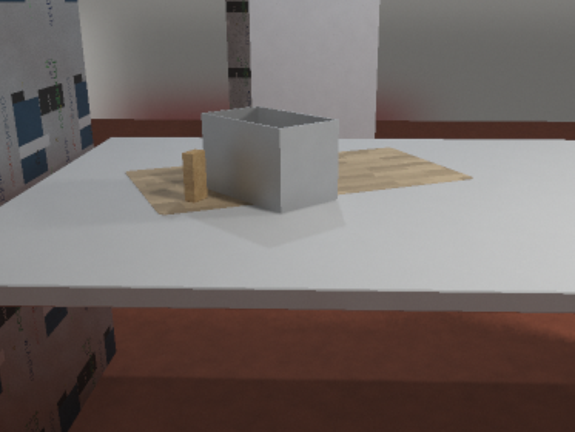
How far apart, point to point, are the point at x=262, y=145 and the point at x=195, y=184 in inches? 5.5
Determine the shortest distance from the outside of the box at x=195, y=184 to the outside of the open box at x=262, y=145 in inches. 1.4
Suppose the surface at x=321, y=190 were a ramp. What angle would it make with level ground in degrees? 90
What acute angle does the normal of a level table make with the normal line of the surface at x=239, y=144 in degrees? 90
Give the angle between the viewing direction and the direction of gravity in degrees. 73
